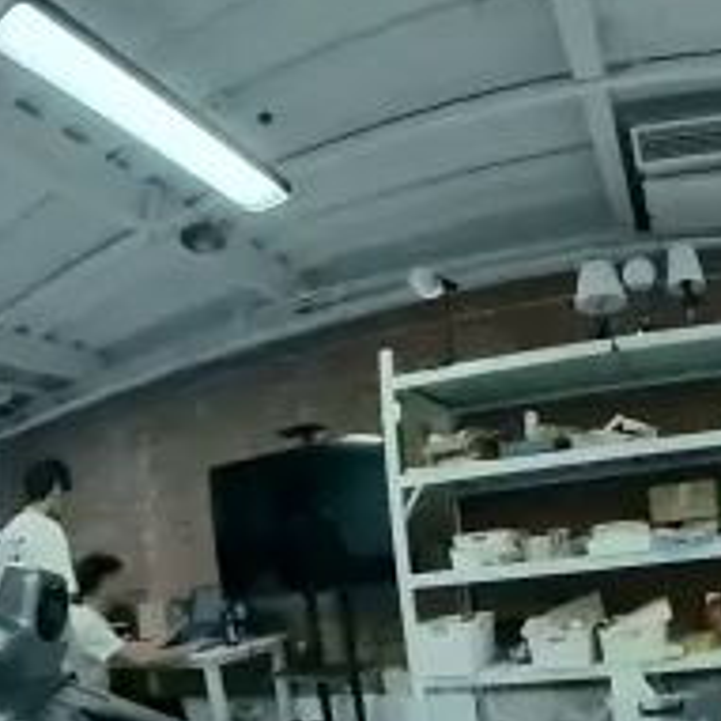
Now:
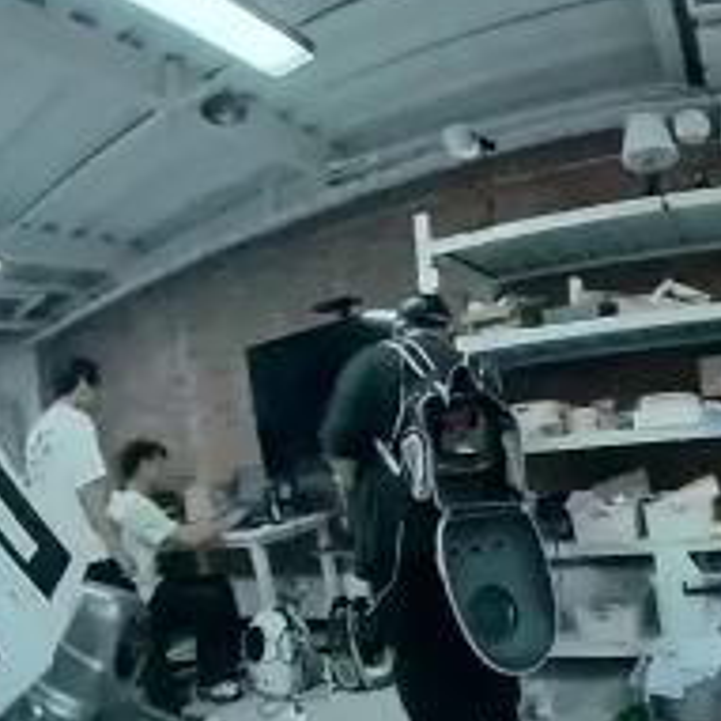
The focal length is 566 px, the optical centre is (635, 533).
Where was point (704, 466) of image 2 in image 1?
[656, 589]
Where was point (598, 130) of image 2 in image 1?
[553, 272]
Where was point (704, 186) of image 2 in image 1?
[650, 329]
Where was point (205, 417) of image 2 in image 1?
[163, 532]
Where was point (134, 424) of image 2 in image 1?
[91, 535]
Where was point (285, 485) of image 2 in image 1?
[240, 606]
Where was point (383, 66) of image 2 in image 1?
[353, 205]
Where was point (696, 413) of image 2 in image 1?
[647, 540]
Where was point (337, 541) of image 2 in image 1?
[292, 664]
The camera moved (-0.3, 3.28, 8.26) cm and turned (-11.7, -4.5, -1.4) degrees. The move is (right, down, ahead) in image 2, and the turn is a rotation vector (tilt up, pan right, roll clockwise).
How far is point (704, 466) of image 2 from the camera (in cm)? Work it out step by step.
In image 1: (656, 589)
Lens distortion: small
Corrected for the turn = (656, 589) rotated by (11.7, 4.5, 1.4) degrees = (701, 474)
Disparity in y = 474 - 466 = 8 px, too small to triangulate
Depth by eye ~ 261.9 cm
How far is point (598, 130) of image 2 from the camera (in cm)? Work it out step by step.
In image 1: (553, 272)
Lens distortion: too large to triangulate
Depth by eye ~ 244.5 cm
